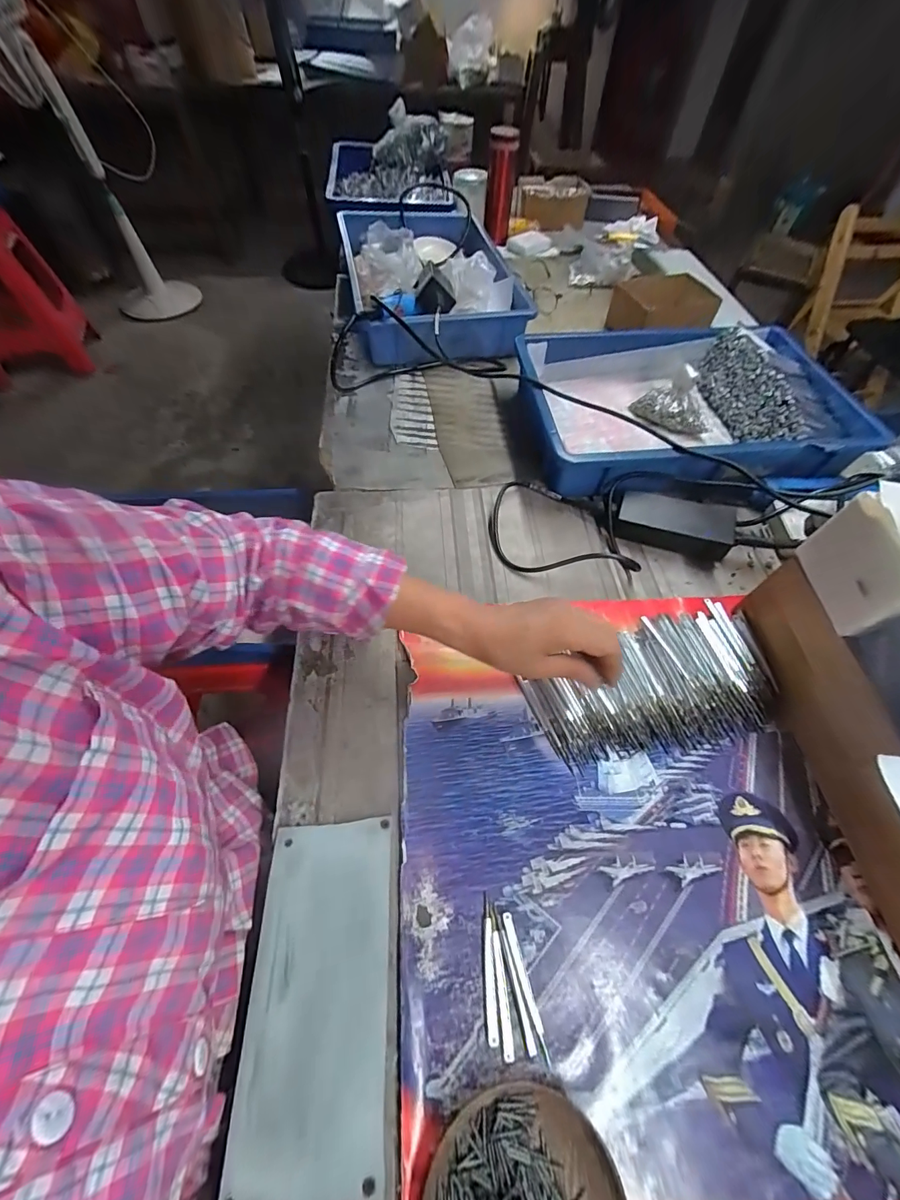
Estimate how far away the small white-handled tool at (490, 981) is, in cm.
30.9
